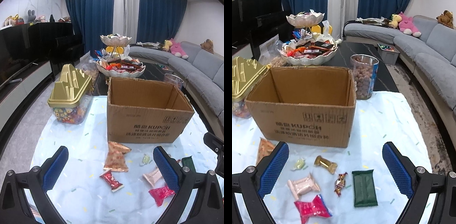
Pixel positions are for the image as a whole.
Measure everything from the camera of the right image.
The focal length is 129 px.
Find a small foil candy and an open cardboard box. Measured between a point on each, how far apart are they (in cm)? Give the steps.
Small foil candy: pixel (340, 183), depth ≈ 24.2 cm
Open cardboard box: pixel (304, 118), depth ≈ 24.4 cm
Offset in the image plane ≈ 15.9 cm
Depth offset = 24.4 - 24.2 = 0.2 cm
Total distance = √(offset in the image plane² + depth offset²) = √(15.9² + 0.2²) = 15.9 cm
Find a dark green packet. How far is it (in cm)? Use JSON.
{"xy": [364, 188], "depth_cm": 23.8}
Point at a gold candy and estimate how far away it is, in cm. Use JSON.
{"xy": [325, 163], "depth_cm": 27.9}
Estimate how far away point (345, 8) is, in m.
2.000
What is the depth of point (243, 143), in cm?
31.0
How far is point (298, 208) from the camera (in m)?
0.203
